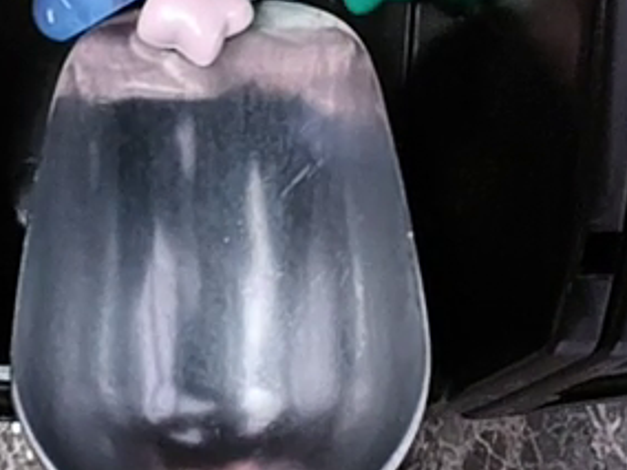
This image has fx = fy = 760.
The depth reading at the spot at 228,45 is 13.8 centimeters.
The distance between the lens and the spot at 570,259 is 11.2 centimeters.
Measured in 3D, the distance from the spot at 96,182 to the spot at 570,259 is 7.5 centimeters.
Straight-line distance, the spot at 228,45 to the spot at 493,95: 5.0 centimeters.
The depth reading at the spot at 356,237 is 11.8 centimeters.
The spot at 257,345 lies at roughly 11.0 centimeters from the camera.
